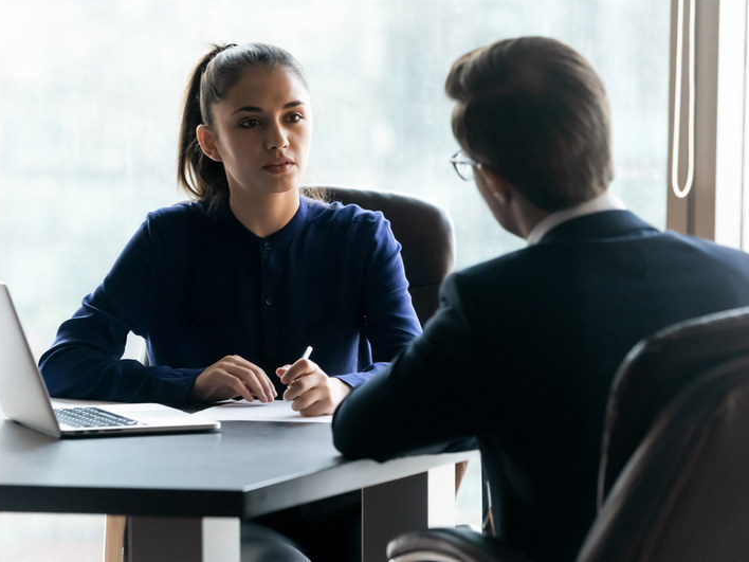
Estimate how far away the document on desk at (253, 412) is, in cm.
454.0
